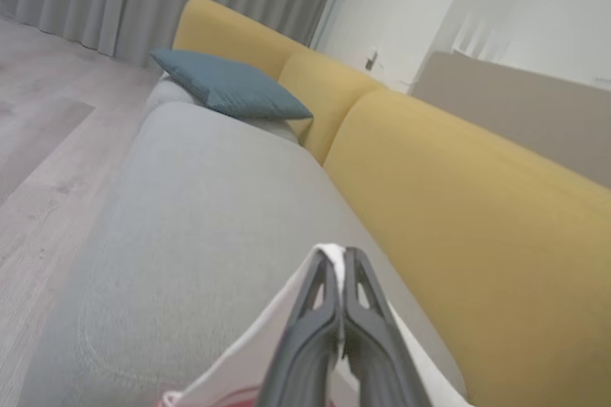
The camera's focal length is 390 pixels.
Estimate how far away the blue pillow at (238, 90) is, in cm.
148.5
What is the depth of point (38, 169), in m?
1.182
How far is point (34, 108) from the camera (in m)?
1.544
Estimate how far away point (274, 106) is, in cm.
147.3
